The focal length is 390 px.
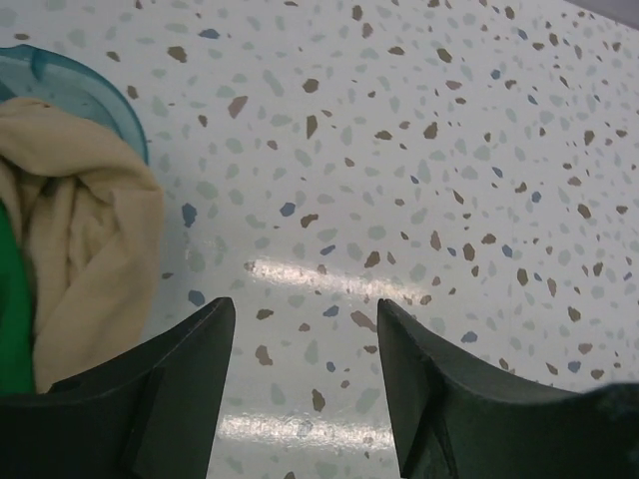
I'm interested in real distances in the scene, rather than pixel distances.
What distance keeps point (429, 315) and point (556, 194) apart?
227 mm

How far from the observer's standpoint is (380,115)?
16.25 inches

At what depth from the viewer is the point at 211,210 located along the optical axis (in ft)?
1.138

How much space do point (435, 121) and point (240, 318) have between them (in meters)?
0.296

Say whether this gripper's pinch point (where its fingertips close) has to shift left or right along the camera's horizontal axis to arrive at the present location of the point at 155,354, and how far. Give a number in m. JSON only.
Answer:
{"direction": "left", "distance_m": 0.032}

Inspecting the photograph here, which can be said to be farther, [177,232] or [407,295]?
[407,295]

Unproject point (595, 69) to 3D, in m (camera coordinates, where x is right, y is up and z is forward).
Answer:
(0.362, 0.233, 0.516)

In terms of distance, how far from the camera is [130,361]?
86mm

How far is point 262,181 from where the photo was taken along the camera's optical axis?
365 millimetres

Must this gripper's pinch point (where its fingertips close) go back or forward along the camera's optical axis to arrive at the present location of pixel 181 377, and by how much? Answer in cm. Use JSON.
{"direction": "back", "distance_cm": 5.4}

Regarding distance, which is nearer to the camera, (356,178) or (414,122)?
(356,178)

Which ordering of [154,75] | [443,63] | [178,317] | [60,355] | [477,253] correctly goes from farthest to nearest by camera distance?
[443,63]
[477,253]
[154,75]
[178,317]
[60,355]

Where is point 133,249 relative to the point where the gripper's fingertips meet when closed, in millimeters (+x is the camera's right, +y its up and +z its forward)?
(-103, 20, 75)

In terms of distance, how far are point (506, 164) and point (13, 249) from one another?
0.456 meters

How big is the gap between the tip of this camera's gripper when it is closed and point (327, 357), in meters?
0.217

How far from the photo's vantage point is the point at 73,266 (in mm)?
227

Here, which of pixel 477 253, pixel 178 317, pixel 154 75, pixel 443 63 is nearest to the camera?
pixel 178 317

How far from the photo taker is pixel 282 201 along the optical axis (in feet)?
1.201

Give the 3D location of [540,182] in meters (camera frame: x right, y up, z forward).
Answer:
(0.253, 0.071, 0.455)

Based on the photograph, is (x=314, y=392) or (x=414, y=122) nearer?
(x=314, y=392)

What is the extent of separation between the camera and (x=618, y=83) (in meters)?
0.523

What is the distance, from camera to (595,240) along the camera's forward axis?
0.461 m

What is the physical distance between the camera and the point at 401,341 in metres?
0.108

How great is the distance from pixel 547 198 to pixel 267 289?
13.52 inches

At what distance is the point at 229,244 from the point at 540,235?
1.129ft

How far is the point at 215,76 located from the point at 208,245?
0.544 ft

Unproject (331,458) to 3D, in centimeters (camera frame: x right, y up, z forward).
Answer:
(0.5, -18.7, 33.5)
